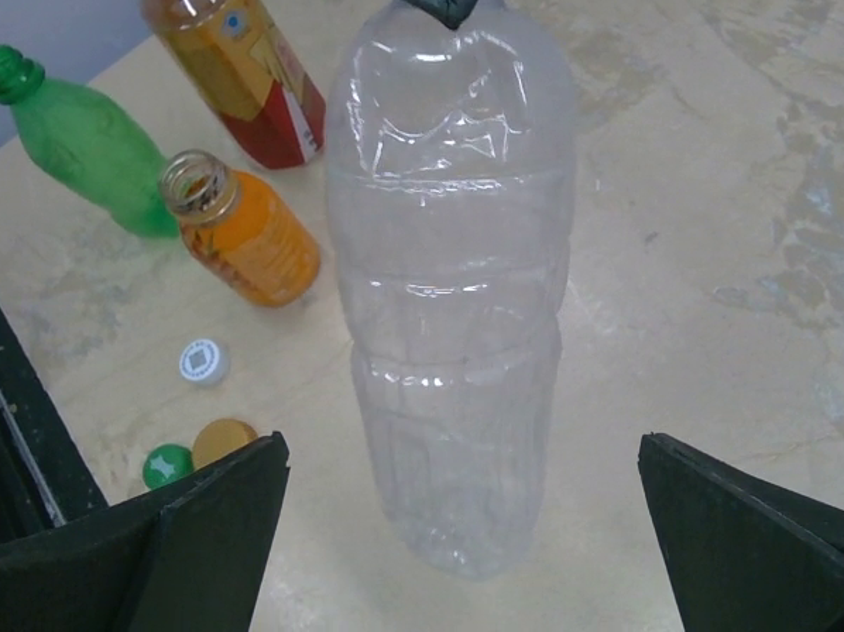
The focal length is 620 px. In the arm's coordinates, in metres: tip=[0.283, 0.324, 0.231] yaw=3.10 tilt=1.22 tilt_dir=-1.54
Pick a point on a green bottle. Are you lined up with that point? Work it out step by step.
Green bottle: pixel (85, 141)
Where the gripper would land if lowered vertically: (534, 544)
Offset right in the image: about -0.253 m
Offset up in the image: about 0.225 m
Image right, in the arm's axes = (cos(yaw), sin(yaw)) = (cos(3.10), sin(3.10)) = (-0.999, 0.042)
Image up, in the arm's axes = (-sin(yaw), cos(yaw)) = (-0.042, -0.999)
Move = offset right * image right + offset up * image up = -0.253 * (-0.999, 0.042) + 0.225 * (-0.042, -0.999) = (0.243, -0.235) m
Target = tip + move = (0.283, 0.324) + (0.243, -0.235) = (0.526, 0.089) m
Distance to move = sqrt(0.243^2 + (-0.235)^2) = 0.338 m
Lined up (within 0.02 m)? 0.338 >= 0.02, so no
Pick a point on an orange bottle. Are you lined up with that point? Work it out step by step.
Orange bottle: pixel (247, 237)
Where the gripper would land if lowered vertically: (534, 544)
Offset right in the image: about -0.151 m
Offset up in the image: about 0.163 m
Image right, in the arm's axes = (cos(yaw), sin(yaw)) = (cos(3.10), sin(3.10)) = (-0.999, 0.042)
Image up, in the arm's axes = (-sin(yaw), cos(yaw)) = (-0.042, -0.999)
Move = offset right * image right + offset up * image up = -0.151 * (-0.999, 0.042) + 0.163 * (-0.042, -0.999) = (0.144, -0.169) m
Target = tip + move = (0.283, 0.324) + (0.144, -0.169) = (0.427, 0.155) m
Distance to move = sqrt(0.144^2 + (-0.169)^2) = 0.222 m
Lined up (within 0.02 m)? 0.222 >= 0.02, so no
